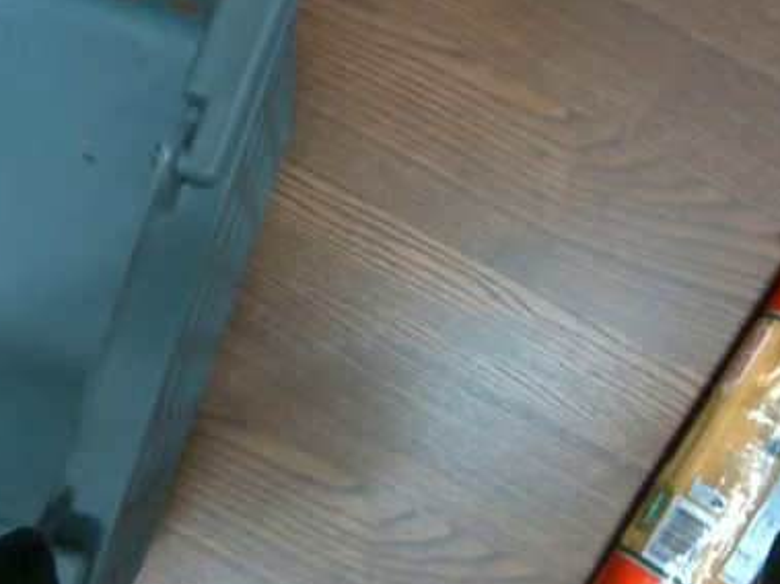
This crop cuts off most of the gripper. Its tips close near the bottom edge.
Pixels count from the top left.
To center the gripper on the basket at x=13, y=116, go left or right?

Left, I think.

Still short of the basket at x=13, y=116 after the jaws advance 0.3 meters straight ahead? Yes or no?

yes

